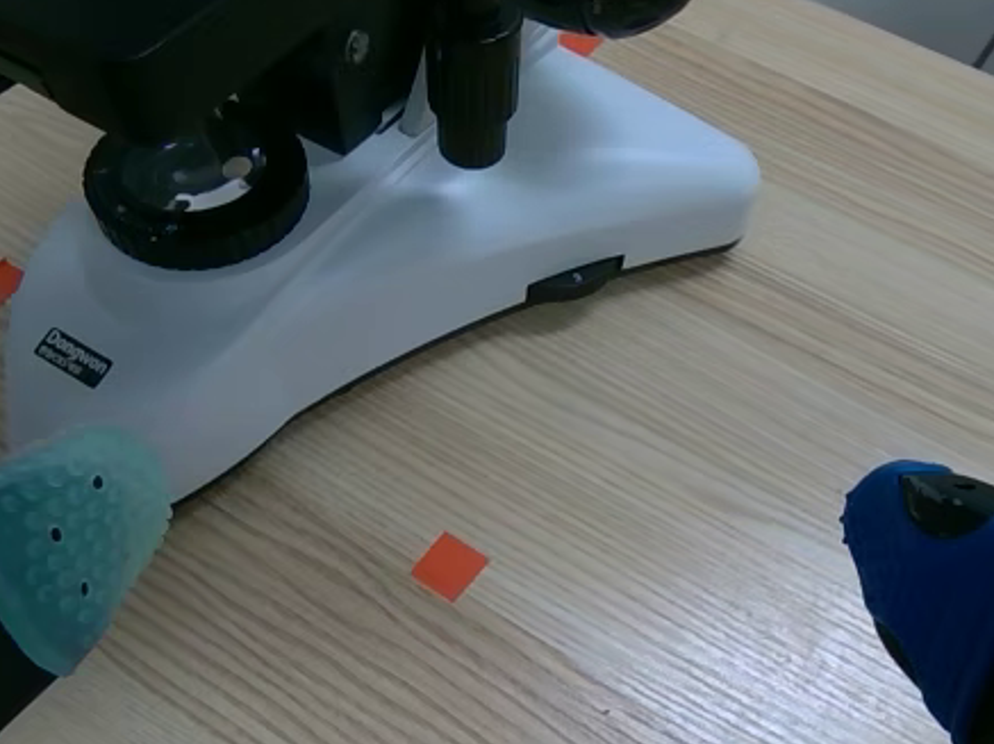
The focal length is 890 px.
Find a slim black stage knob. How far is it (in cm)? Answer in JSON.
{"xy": [474, 71], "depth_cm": 24.7}
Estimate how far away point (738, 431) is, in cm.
33.9
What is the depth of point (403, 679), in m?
0.279
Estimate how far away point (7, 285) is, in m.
0.339
